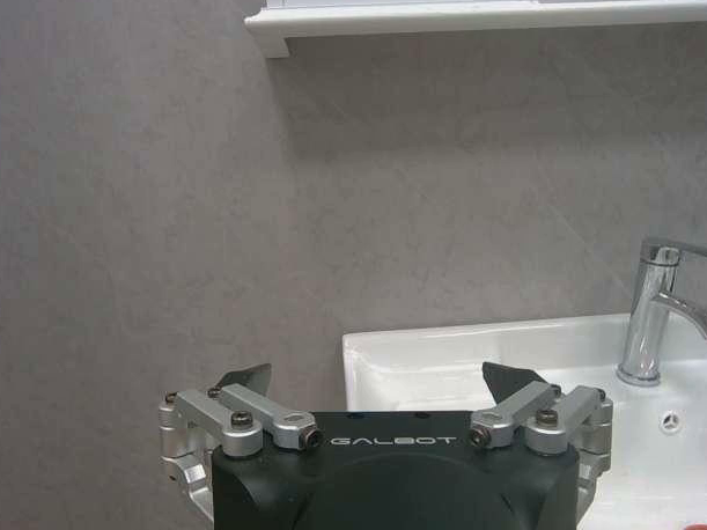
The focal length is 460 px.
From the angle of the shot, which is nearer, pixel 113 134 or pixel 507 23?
pixel 507 23

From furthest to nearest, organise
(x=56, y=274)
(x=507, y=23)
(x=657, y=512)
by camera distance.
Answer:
(x=56, y=274)
(x=657, y=512)
(x=507, y=23)

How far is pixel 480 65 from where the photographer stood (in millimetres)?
567

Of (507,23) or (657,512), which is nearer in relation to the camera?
(507,23)

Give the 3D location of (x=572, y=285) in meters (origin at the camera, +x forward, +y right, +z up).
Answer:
(0.642, 0.310, -0.029)

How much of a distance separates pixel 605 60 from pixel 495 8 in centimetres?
22.2

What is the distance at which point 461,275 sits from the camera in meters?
0.631

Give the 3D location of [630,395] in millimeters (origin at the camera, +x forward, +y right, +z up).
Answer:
(576, 354, -166)

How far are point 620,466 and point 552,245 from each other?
28.9 cm

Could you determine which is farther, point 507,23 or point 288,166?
point 288,166

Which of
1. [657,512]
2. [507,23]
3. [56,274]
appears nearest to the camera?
[507,23]

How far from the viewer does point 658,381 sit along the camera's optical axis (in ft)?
1.947

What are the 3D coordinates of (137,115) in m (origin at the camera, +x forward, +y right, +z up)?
(0.567, -0.270, 0.187)

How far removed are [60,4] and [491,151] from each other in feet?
1.808

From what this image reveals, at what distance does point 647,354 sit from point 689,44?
39.8 centimetres

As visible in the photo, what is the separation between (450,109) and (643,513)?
0.541 meters

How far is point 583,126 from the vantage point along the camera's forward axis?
0.591 m

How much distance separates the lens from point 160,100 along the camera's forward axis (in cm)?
56.4

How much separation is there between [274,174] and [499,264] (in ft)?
1.074

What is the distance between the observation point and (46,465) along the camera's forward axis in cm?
67.2

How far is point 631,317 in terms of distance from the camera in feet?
1.942

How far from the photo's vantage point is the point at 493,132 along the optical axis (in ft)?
1.927

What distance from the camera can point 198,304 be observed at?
2.055 feet
